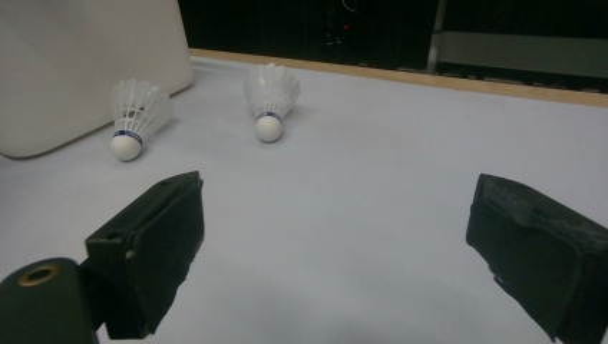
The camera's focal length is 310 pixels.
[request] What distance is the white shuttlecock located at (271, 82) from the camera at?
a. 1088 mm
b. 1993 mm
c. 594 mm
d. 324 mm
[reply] d
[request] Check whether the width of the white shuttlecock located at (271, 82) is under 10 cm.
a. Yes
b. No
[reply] a
